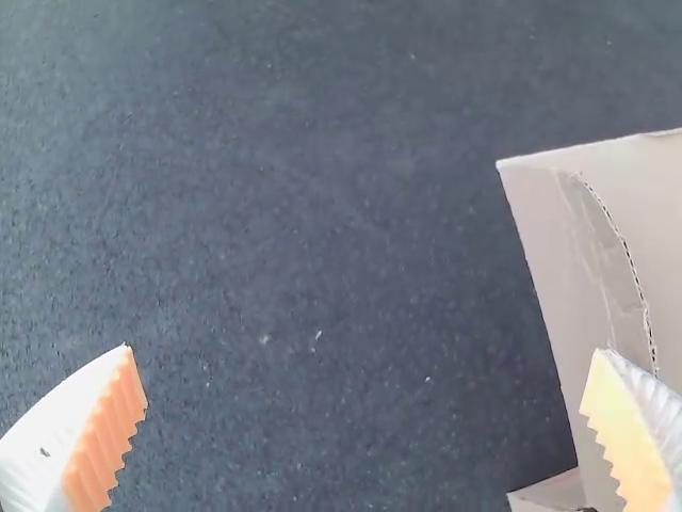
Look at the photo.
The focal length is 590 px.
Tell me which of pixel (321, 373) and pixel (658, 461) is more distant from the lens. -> pixel (321, 373)
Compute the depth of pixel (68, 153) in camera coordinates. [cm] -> 31 cm
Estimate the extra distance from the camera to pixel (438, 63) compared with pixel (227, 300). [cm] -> 5 cm
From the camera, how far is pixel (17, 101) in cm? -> 32 cm
